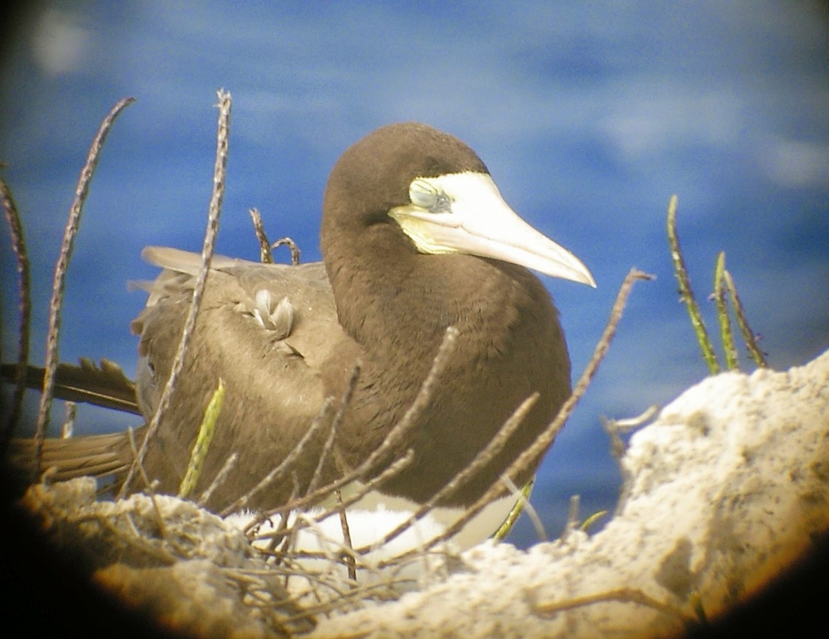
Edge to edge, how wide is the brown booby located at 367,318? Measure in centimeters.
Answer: 20.5cm
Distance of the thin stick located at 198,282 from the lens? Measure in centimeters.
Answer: 82.7cm
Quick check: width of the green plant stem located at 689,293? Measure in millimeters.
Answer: 7mm
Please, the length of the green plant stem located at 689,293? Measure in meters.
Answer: 0.102m
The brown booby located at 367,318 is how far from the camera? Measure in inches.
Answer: 35.3in
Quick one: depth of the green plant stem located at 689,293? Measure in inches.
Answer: 33.2in
